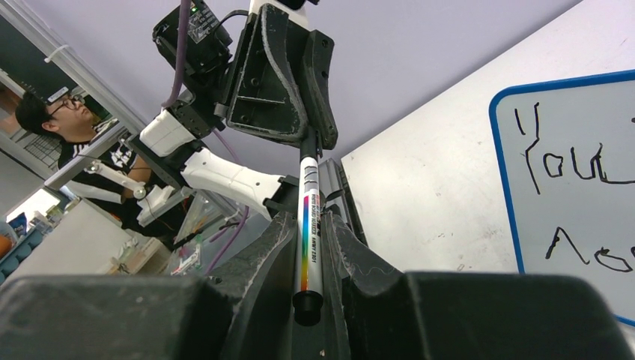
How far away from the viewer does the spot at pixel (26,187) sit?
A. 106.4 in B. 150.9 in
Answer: A. 106.4 in
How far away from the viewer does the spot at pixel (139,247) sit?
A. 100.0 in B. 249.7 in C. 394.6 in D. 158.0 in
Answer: A. 100.0 in
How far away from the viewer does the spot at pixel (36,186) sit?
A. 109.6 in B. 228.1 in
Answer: A. 109.6 in
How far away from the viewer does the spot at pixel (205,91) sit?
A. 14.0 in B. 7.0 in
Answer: A. 14.0 in
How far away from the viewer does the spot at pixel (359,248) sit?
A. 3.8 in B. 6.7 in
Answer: A. 3.8 in
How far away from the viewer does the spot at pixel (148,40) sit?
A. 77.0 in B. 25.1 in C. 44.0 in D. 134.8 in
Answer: B. 25.1 in
